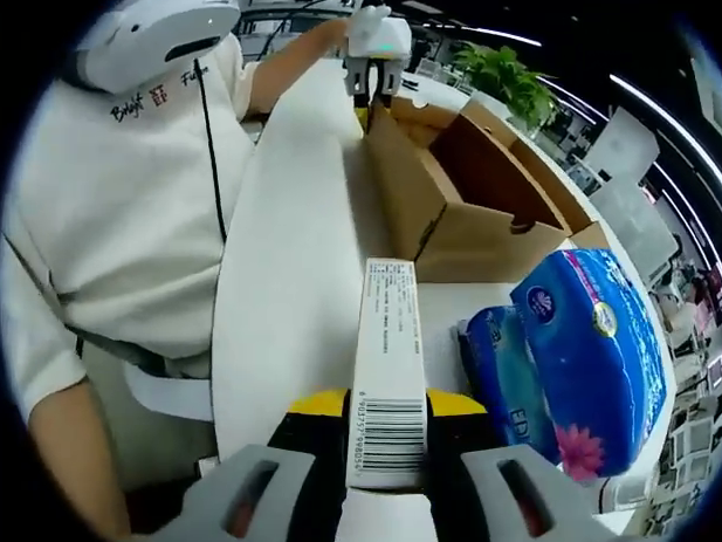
From the camera's viewpoint, is the surface at (268, 391) closer in than the surface at (210, 334)?
Answer: Yes
More than 13 centimetres between the camera and the surface at (475, 173)?
Answer: Yes
Determine whether the surface at (243, 251) is positioned at a distance of less than 48 centimetres from the camera.
Answer: Yes
the surface at (273, 285) further from lens than the surface at (562, 187)
Answer: No
What's the distance to the surface at (485, 349) from the camera position? Tell me briefly.
Answer: Approximately 15.9 centimetres.
How far from the surface at (485, 349) is the surface at (562, 187)? Answer in a sentence.
Answer: The distance is about 34.6 centimetres.
need distance the surface at (210, 334) to the surface at (243, 251)
Tell me briefly.
Answer: About 9.5 centimetres.
